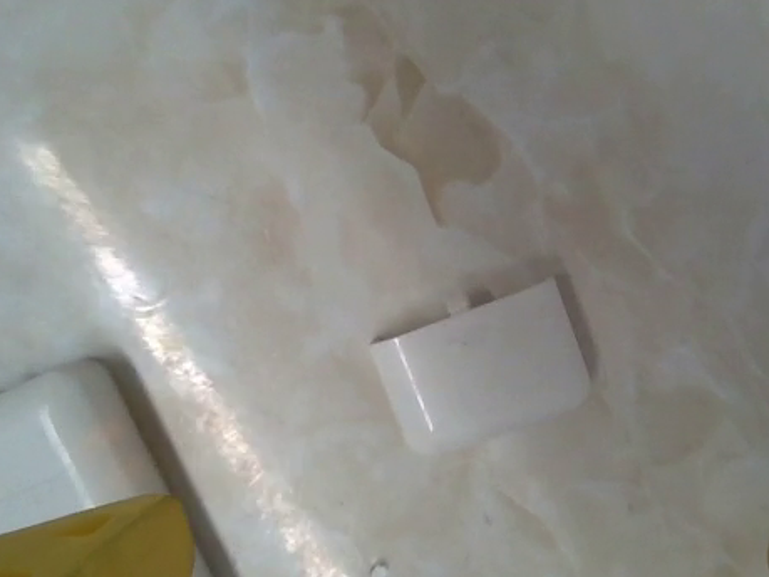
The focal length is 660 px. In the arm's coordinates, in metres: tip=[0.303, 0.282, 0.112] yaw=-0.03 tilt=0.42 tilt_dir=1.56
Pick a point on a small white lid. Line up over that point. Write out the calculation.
Small white lid: at (481, 363)
Going straight down, the gripper lands at: (481, 394)
Offset right in the image: about 0.000 m
Offset up in the image: about 0.009 m
Image right, in the arm's axes = (cos(yaw), sin(yaw)) = (cos(-0.03), sin(-0.03)) = (1.000, -0.030)
Image up, in the arm's axes = (-sin(yaw), cos(yaw)) = (0.030, 1.000)
Move = offset right * image right + offset up * image up = 0.000 * (1.000, -0.030) + 0.009 * (0.030, 1.000) = (0.000, 0.009) m
New position = tip + move = (0.303, 0.282) + (0.000, 0.009) = (0.303, 0.291) m
Length of the move = sqrt(0.000^2 + 0.009^2) = 0.009 m
Lined up before the move (within 0.02 m)? 0.009 < 0.02, so yes
